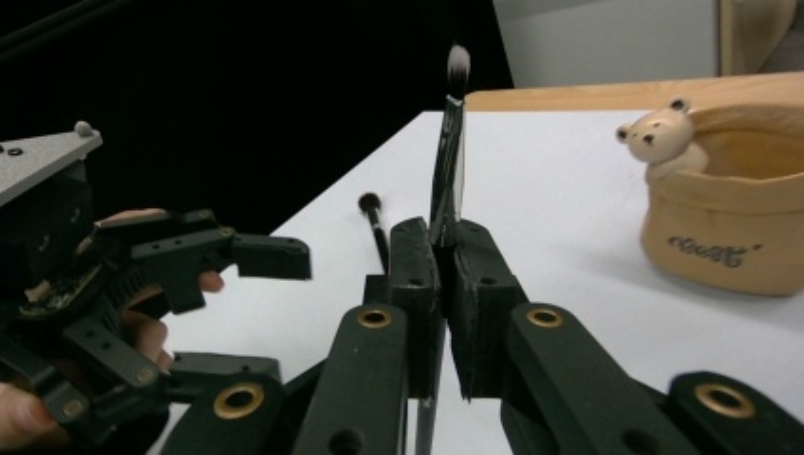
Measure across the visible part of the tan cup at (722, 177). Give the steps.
Actual size ≈ 9.5 cm
Endpoints: (722, 109), (722, 287)
Size in the image = 287 − 109 = 178 px
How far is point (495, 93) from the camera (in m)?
0.619
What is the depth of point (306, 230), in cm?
48.9
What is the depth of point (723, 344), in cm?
20.2
